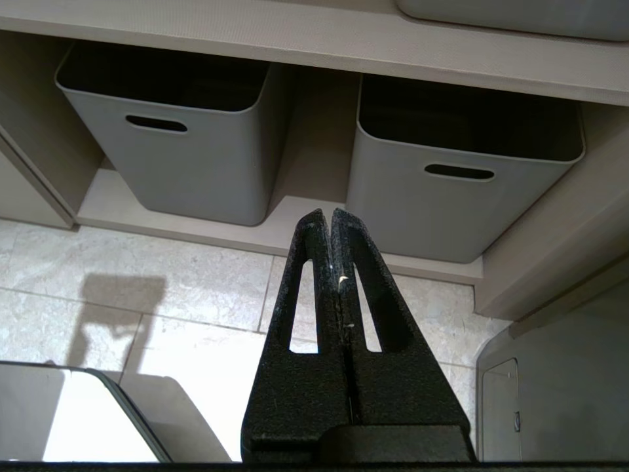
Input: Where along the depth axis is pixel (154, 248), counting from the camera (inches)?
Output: 30.6 in
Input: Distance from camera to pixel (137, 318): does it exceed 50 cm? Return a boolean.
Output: True
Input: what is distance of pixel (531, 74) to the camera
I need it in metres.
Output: 0.387 m
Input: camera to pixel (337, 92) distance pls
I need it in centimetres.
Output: 90.5 cm
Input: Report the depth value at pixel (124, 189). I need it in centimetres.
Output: 78.5 cm
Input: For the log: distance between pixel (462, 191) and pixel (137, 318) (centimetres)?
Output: 55.0 cm
